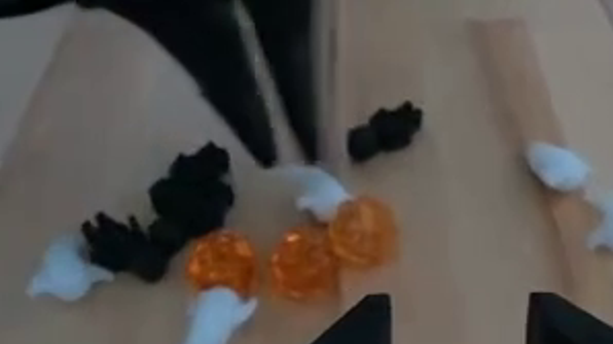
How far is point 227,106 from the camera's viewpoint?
0.227 m

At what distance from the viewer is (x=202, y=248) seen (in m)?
0.233

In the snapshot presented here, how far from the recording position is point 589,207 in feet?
0.772

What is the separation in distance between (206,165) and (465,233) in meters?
0.101

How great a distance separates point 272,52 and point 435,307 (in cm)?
9.7

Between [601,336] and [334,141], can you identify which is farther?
[334,141]

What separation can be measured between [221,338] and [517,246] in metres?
0.105

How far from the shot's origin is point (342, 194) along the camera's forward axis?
0.803 ft

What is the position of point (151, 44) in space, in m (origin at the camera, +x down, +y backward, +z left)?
(-0.062, -0.343, 0.074)

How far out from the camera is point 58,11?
1.222 ft

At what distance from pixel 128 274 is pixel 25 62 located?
0.152m

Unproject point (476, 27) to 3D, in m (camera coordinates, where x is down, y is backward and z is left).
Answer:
(-0.071, -0.325, -0.084)

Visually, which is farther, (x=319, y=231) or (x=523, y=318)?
(x=319, y=231)

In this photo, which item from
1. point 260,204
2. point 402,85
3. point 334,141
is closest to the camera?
point 260,204

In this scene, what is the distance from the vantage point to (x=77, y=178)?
11.00 inches

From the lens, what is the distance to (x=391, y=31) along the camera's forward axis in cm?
33.0

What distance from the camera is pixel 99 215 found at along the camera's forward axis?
0.814 feet

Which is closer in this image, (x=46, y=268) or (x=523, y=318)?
(x=523, y=318)

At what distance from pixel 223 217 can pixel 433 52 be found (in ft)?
0.435

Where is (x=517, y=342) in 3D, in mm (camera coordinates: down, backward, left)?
(53, -200, -66)

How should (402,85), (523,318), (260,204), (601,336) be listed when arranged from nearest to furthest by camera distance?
(601,336) < (523,318) < (260,204) < (402,85)

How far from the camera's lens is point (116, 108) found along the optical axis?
12.16 inches
